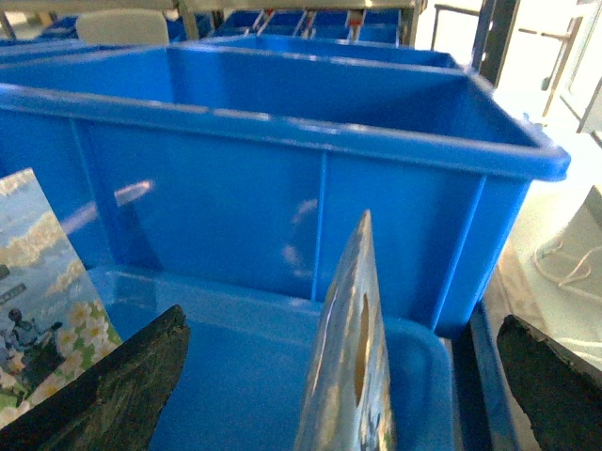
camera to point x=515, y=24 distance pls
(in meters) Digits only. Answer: 0.605
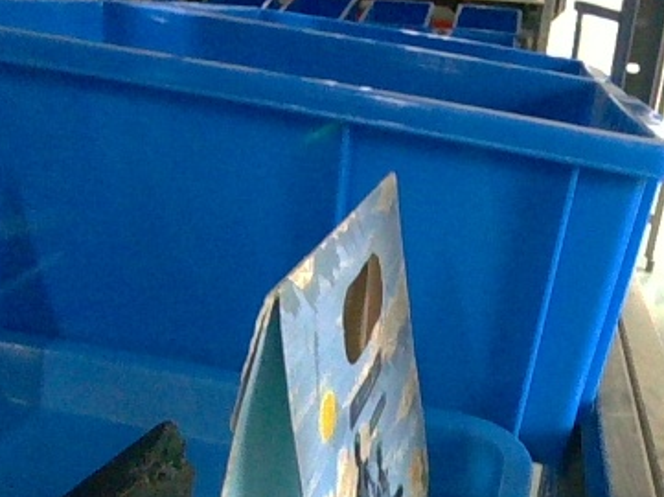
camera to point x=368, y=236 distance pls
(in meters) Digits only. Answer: 0.198
